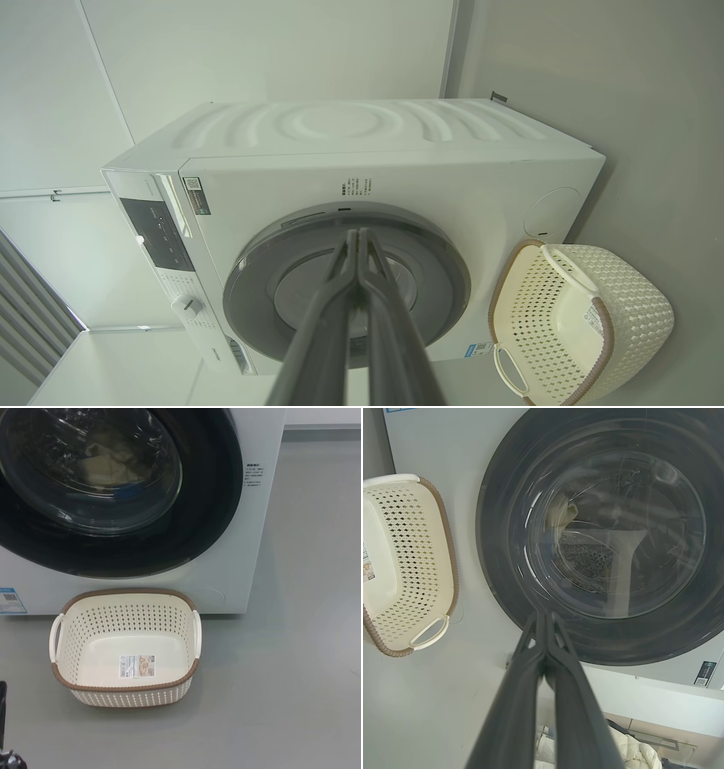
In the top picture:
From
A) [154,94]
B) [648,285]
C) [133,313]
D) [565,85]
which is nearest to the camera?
[648,285]

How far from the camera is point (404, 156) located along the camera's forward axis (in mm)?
419

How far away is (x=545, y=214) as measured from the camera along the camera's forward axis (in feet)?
1.630

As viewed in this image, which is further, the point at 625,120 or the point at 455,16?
the point at 455,16

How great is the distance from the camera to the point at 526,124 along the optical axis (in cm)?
52.7

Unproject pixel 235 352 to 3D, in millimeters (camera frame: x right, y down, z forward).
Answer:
(-261, 319, 578)

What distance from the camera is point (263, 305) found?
0.466 m

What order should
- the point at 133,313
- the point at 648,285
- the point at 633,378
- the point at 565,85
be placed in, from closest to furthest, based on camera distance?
the point at 648,285 → the point at 633,378 → the point at 565,85 → the point at 133,313

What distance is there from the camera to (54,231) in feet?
3.299

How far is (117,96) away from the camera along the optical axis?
83.9 cm

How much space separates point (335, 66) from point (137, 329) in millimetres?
1504

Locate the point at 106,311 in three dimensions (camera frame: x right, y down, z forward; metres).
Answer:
(-1.173, 0.514, 1.242)

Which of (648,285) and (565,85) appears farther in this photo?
(565,85)

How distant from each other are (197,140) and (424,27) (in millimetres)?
772

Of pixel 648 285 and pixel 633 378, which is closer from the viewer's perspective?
pixel 648 285

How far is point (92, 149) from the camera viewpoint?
2.920 feet

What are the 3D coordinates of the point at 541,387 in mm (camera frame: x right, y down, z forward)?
(329, 342, 490)

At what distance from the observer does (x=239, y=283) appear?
42.6 centimetres

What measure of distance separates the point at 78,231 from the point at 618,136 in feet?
5.314

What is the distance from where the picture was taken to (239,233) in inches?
17.47

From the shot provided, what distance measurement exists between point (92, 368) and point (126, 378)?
0.562ft

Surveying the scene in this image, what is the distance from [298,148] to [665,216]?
556mm

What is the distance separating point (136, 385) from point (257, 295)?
116.7 cm
